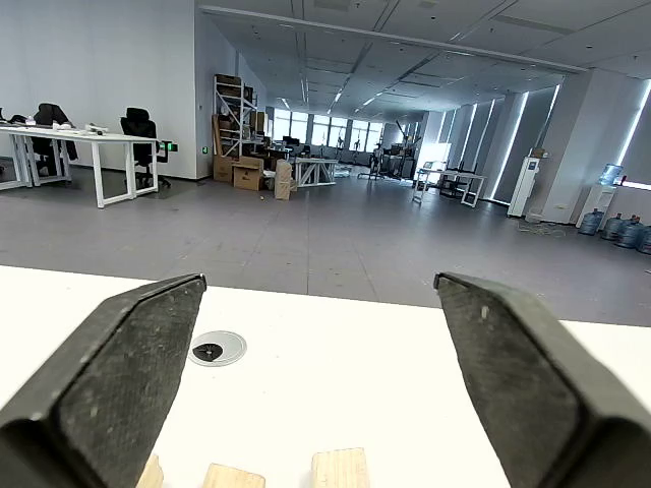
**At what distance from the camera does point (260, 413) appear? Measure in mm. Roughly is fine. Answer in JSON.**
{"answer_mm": 255}

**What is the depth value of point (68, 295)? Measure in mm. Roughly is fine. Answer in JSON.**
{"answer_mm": 365}

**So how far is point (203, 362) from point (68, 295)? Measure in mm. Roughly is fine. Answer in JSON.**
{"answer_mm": 207}

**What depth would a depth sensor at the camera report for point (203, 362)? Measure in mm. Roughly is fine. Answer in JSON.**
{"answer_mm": 296}

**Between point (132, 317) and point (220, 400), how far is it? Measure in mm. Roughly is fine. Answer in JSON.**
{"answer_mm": 225}

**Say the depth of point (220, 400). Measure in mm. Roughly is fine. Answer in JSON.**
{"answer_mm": 261}

